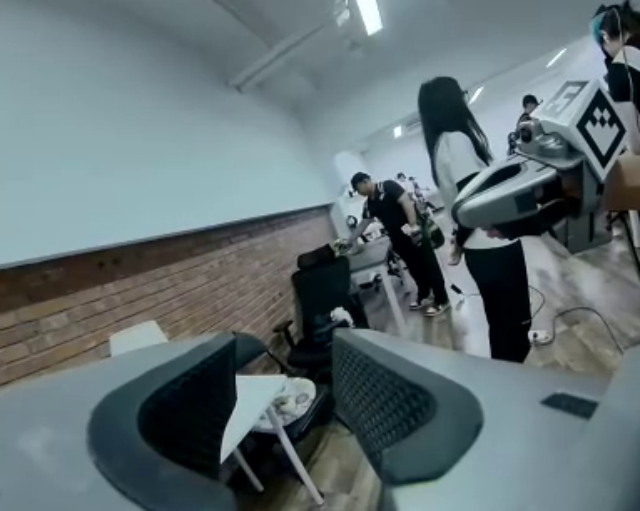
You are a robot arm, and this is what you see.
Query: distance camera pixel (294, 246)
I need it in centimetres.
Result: 247.6 centimetres
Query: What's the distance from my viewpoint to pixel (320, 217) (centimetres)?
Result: 334.1 centimetres
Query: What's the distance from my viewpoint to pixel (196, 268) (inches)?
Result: 53.0 inches
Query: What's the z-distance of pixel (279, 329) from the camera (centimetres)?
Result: 170.2 centimetres
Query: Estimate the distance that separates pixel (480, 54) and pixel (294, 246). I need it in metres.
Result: 3.258 metres
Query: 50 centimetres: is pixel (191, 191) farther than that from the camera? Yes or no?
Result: yes
